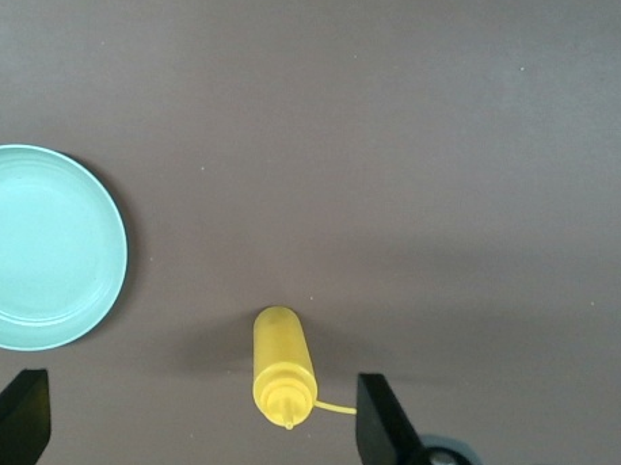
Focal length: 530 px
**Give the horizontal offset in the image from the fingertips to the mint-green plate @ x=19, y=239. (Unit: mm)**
Relative to the jaws, the side-to-side position of the mint-green plate @ x=19, y=239 is 202 mm to the left.

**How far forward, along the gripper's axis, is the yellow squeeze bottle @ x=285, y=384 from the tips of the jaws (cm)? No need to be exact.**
Looking down the gripper's axis, the fingertips are behind the yellow squeeze bottle @ x=285, y=384 by 20 cm.

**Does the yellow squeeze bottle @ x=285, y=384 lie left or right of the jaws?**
The lateral correction needed for the yellow squeeze bottle @ x=285, y=384 is to the right.

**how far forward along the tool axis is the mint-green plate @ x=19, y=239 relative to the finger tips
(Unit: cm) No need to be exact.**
Only counting the approach direction, the mint-green plate @ x=19, y=239 is forward of the fingertip plane by 35 cm.

